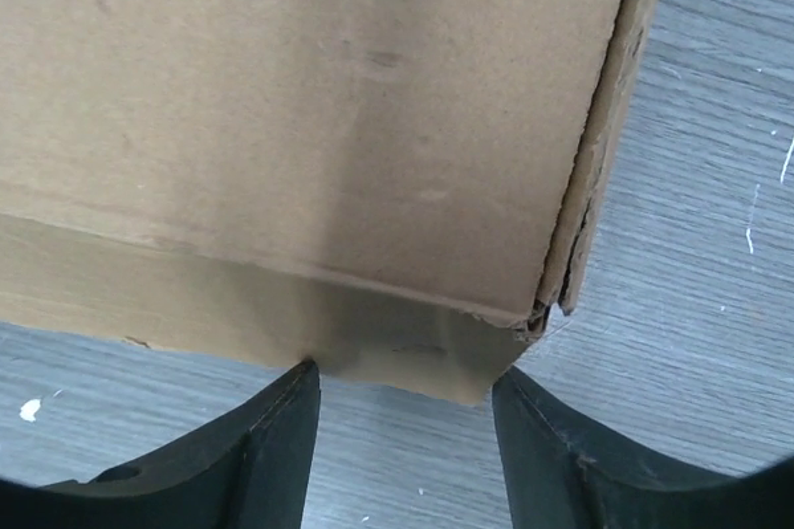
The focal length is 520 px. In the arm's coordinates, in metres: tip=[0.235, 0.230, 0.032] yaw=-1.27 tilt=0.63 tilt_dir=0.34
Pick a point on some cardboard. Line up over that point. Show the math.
Cardboard: pixel (350, 178)
Going straight down, the gripper lands at: (404, 349)
Gap right in the picture ~ -0.007 m
Gap up in the picture ~ 0.055 m
Picture right, in the arm's axes = (cos(yaw), sin(yaw)) = (cos(-1.27), sin(-1.27)) = (0.296, -0.955)
Picture up, in the arm's axes = (-sin(yaw), cos(yaw)) = (0.955, 0.296)
Move = gap right * picture right + gap up * picture up = -0.007 * (0.296, -0.955) + 0.055 * (0.955, 0.296) = (0.050, 0.023) m
New position = tip + move = (0.235, 0.230) + (0.050, 0.023) = (0.285, 0.253) m
Length of the move = sqrt(0.050**2 + 0.023**2) = 0.055 m
Already lined up (within 0.02 m)? 0.055 >= 0.02, so no
